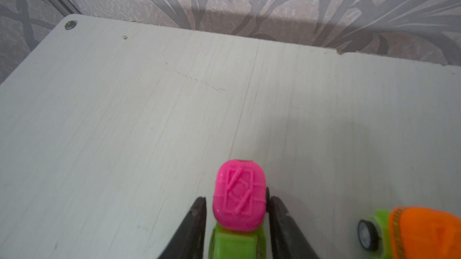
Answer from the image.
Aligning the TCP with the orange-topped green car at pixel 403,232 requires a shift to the right.
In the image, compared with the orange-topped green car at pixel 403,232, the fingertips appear higher.
